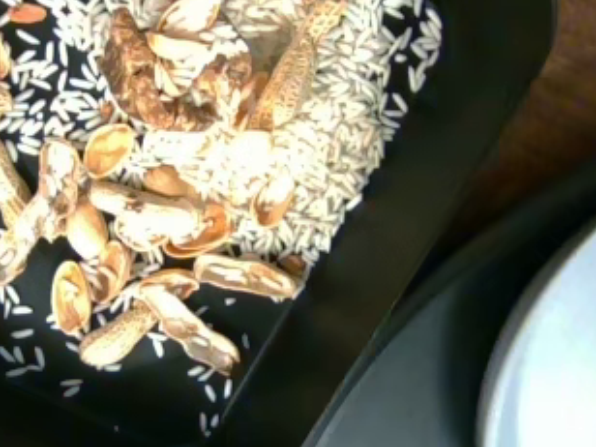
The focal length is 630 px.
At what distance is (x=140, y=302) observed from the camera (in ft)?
0.636

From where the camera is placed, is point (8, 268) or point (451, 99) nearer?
point (8, 268)

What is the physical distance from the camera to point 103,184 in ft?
0.605

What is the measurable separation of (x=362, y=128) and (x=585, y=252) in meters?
0.087

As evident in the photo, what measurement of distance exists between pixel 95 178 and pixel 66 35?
1.66 inches

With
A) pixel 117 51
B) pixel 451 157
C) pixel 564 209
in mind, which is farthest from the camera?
pixel 564 209

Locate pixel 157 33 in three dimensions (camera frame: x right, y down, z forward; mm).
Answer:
(-36, -48, 159)

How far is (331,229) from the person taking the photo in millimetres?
208

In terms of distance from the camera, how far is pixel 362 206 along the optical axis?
207 millimetres

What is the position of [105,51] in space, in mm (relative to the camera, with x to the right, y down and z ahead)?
(-53, -47, 169)

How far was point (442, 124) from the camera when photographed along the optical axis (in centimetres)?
20.0

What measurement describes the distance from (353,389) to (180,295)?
0.224 ft

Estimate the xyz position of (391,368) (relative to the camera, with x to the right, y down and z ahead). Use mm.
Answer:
(32, 51, 223)

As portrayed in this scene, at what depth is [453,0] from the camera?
19.9 cm

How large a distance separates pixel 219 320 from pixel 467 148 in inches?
3.55

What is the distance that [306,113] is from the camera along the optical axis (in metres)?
0.195

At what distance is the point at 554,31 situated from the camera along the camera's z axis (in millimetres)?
170

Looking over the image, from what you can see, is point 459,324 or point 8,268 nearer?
point 8,268

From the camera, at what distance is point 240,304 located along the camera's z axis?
205 millimetres

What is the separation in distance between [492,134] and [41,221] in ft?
0.417

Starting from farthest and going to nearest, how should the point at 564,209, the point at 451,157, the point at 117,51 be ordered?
the point at 564,209 → the point at 451,157 → the point at 117,51

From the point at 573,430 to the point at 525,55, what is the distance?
141 millimetres

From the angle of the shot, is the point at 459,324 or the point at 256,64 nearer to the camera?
the point at 256,64
